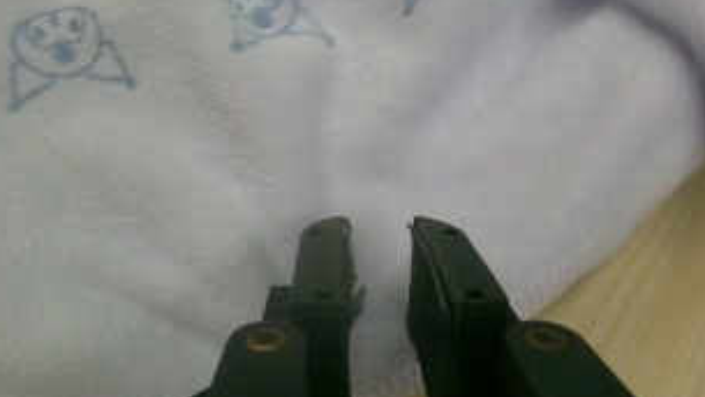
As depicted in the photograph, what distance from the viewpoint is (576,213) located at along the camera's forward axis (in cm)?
11.8

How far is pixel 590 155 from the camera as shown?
0.411 feet

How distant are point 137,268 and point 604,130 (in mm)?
116

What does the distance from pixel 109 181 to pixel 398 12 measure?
0.271 feet

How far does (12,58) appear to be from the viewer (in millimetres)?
100

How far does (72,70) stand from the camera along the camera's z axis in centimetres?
10.1

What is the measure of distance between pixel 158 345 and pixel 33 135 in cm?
4.9

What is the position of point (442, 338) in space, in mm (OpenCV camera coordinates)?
(13, 21, 74)

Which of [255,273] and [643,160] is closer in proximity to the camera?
[255,273]

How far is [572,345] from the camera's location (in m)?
0.07

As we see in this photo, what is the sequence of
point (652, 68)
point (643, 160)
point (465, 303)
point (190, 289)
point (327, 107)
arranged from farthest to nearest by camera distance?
1. point (652, 68)
2. point (643, 160)
3. point (327, 107)
4. point (190, 289)
5. point (465, 303)

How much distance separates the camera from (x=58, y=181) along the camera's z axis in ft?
0.31

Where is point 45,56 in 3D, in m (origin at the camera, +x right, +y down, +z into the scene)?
(-0.063, -0.029, 0.101)

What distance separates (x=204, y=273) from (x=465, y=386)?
5.0 centimetres

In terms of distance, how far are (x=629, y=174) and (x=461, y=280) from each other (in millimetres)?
81

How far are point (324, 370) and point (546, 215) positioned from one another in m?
0.07

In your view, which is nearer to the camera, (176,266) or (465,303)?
(465,303)

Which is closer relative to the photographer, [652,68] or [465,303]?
[465,303]

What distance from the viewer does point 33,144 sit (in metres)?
0.10

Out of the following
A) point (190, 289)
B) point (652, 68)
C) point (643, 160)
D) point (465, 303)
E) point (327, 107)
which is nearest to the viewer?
point (465, 303)

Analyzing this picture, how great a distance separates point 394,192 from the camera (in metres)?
0.11

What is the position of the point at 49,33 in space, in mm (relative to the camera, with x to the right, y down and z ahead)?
(-62, -34, 102)

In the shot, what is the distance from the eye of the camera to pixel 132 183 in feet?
0.31
